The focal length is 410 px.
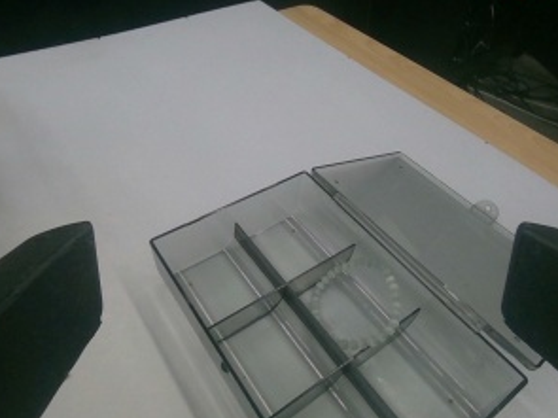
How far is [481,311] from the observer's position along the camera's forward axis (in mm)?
287

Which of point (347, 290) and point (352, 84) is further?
point (352, 84)

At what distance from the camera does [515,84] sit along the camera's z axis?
5.665 feet

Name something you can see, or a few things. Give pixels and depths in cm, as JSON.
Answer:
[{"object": "box", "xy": [337, 309], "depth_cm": 27.4}]

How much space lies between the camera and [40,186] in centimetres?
32.6

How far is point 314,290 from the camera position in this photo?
11.05 inches

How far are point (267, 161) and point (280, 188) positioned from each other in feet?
0.28

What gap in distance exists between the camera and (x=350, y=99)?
453 millimetres

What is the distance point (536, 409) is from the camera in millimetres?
247

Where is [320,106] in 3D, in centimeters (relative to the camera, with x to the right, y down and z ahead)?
(4.3, -10.9, 43.9)

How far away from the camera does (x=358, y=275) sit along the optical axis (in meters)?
0.29

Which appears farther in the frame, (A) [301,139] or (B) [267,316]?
(A) [301,139]

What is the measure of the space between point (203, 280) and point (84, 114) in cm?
23.2

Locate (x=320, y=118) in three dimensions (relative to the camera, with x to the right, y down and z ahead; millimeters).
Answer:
(42, -93, 426)

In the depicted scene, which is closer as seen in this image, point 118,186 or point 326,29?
point 118,186

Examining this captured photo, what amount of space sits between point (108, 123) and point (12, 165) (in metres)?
0.09

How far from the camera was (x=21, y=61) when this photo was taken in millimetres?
451

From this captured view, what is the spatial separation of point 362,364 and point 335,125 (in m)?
0.24
